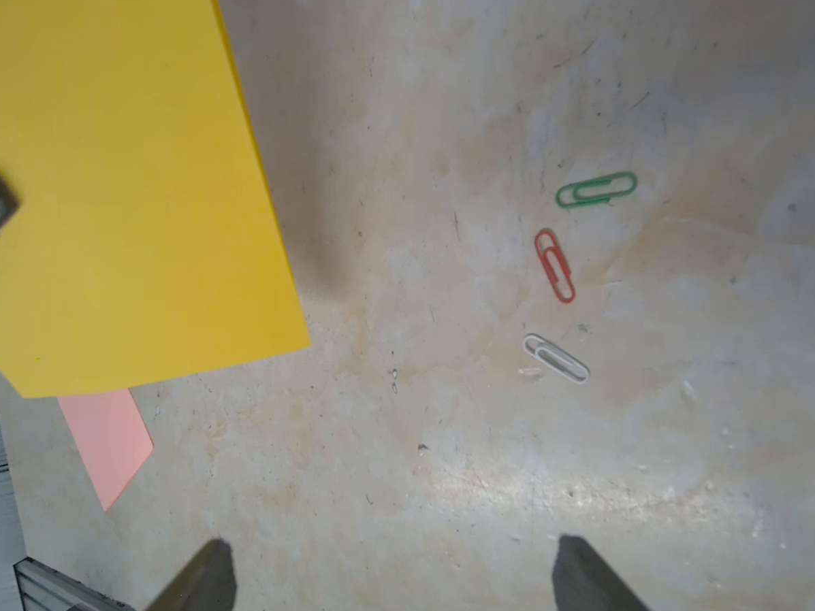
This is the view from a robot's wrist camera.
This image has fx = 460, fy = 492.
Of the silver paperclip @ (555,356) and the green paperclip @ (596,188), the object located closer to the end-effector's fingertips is the silver paperclip.
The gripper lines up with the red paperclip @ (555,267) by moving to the right.
